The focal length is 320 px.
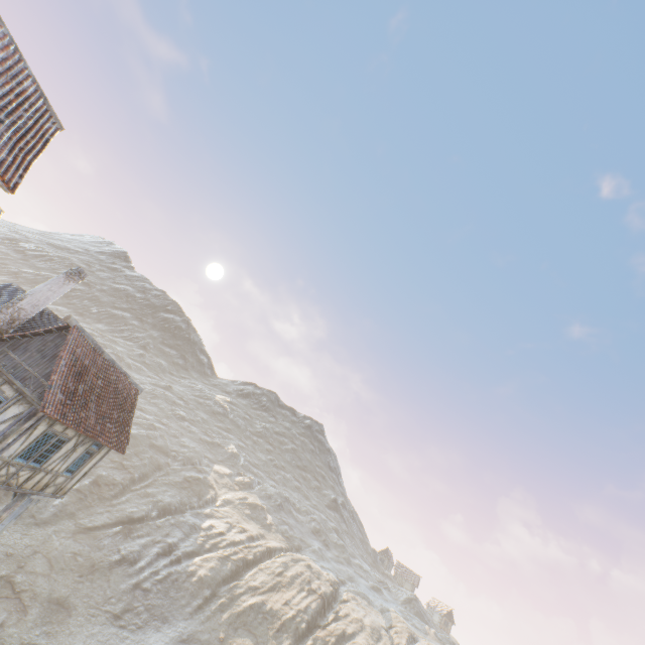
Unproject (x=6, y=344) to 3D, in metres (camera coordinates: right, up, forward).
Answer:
(-13.06, -0.90, 13.33)

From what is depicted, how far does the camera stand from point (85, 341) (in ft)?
47.9

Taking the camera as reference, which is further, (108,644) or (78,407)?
(108,644)

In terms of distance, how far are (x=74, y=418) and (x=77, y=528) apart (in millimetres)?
25480

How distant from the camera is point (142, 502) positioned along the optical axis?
123 feet

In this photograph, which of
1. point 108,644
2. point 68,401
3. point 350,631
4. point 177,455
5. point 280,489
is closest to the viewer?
point 68,401

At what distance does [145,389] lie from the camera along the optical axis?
69.4 m

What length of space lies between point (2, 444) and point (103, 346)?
248 ft

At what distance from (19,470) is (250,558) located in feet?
118

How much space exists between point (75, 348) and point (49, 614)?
75.5ft

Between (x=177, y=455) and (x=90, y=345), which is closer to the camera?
(x=90, y=345)

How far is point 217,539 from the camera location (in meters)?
39.8

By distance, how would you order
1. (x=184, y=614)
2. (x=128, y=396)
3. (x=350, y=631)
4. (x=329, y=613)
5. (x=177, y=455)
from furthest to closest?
(x=177, y=455) → (x=329, y=613) → (x=350, y=631) → (x=184, y=614) → (x=128, y=396)

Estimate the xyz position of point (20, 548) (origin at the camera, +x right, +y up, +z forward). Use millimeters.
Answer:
(-23325, -17484, 24922)

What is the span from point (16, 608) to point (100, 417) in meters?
18.0

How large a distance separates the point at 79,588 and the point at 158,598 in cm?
659

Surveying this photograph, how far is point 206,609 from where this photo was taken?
30359 mm

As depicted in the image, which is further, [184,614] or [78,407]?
[184,614]

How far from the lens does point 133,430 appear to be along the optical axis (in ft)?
161

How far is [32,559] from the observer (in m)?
24.8

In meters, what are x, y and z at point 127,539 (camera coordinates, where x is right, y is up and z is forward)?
(-19.24, -21.42, 31.81)

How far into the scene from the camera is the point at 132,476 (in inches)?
1594

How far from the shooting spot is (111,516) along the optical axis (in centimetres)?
3331
